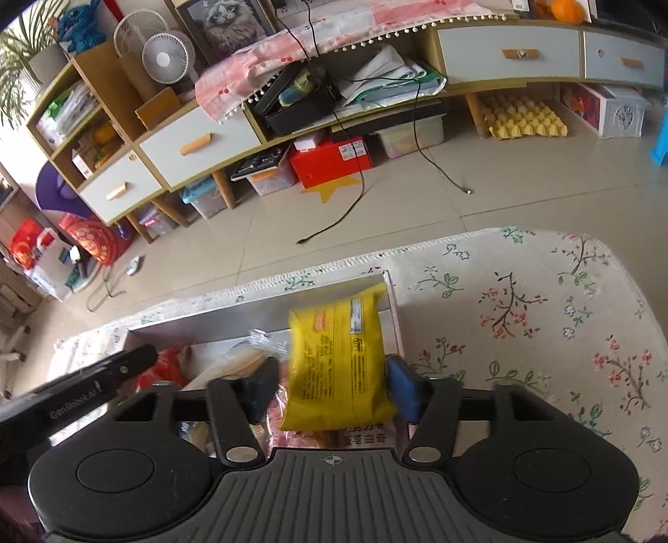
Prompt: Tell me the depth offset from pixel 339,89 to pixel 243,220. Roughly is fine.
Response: About 0.25 m further away.

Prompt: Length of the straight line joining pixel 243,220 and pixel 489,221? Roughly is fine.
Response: 0.74 m or so.

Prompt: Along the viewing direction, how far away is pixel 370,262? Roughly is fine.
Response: I'd say 0.26 m.

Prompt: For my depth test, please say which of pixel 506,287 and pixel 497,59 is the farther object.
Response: Pixel 497,59 sits farther back.

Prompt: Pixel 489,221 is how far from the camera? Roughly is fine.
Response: 0.65 m or so.

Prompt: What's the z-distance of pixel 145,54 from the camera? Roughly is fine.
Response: Around 0.62 m.

